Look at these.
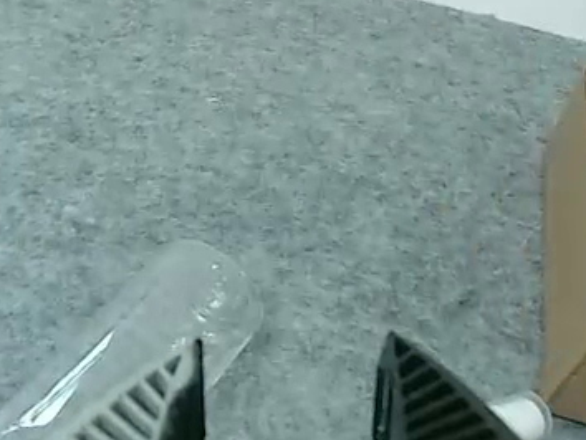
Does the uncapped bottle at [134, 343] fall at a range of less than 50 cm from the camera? yep
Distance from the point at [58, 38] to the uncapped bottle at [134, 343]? 22.2 cm or so.
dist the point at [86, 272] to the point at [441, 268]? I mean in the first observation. They're about 14.4 cm apart.
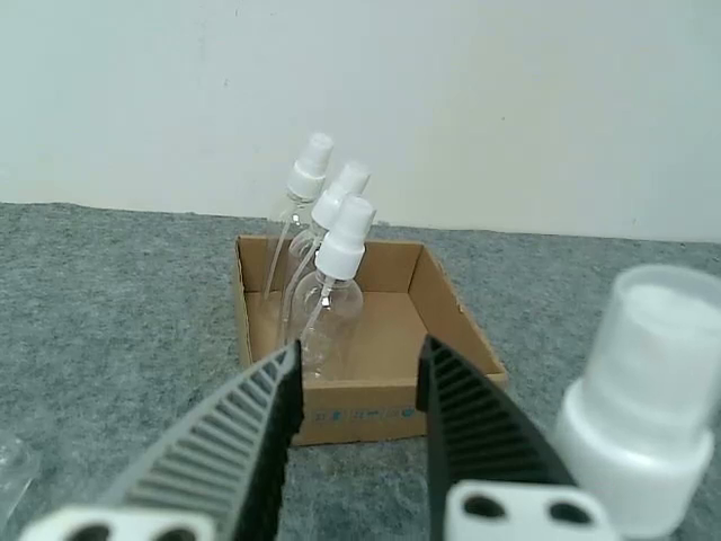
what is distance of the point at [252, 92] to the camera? Approximately 45.0 cm.
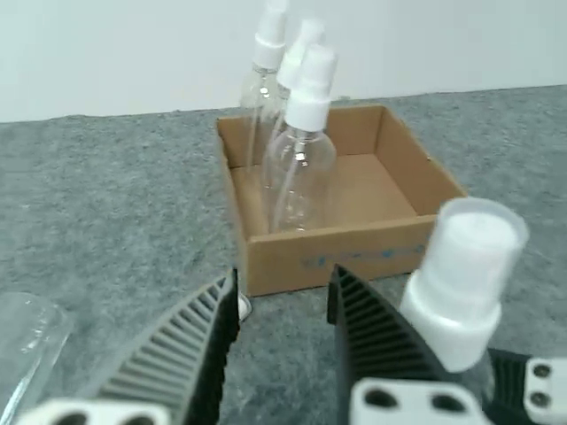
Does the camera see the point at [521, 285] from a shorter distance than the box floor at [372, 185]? yep
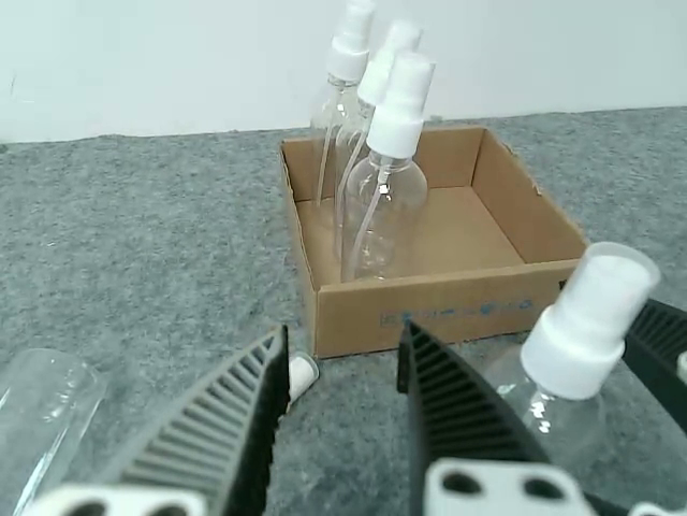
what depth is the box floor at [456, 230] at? 35.8 cm or so.
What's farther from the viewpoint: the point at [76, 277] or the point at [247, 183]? That's the point at [247, 183].
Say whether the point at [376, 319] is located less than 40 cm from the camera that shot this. yep
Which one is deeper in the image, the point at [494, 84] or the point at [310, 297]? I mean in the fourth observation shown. The point at [494, 84] sits farther back.
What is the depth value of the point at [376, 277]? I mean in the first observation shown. 30.4 cm.
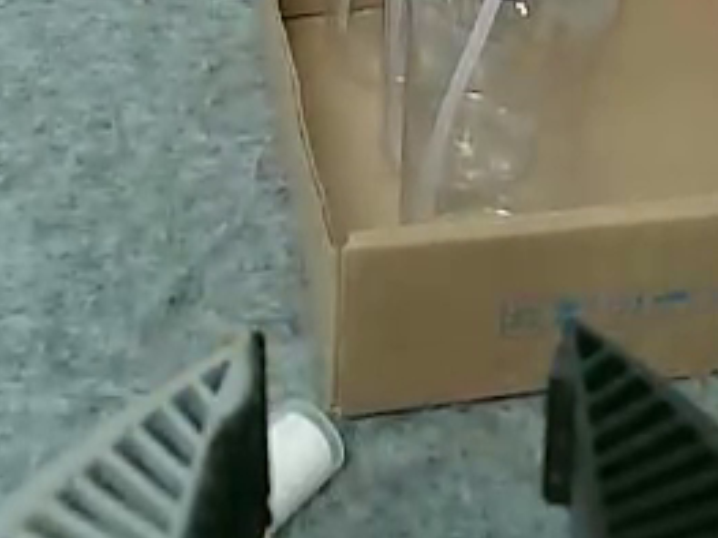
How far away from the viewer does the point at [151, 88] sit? Looks like 35.7 cm.
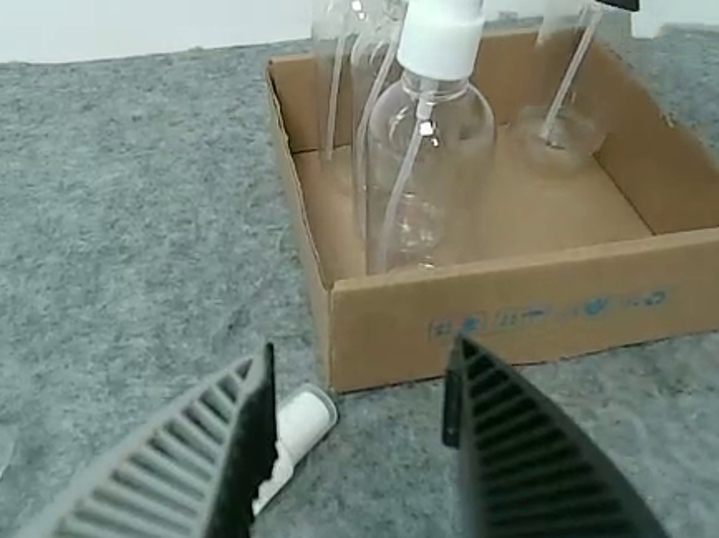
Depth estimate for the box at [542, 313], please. Somewhere near 25.6 cm.
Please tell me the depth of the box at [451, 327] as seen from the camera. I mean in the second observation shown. Depth: 38.7 cm.
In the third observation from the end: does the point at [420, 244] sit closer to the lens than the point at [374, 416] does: nope
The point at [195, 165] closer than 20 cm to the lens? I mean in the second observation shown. nope
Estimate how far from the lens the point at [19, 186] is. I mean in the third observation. The point at [19, 186] sits about 35.6 cm away.
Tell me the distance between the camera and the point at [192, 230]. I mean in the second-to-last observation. It's roughly 31.7 cm from the lens.
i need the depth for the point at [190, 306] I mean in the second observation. Roughly 39.6 cm from the viewpoint.
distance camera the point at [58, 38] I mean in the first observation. Close to 39.7 cm.
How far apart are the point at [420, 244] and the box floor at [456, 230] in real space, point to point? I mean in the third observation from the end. 3.4 cm or so.
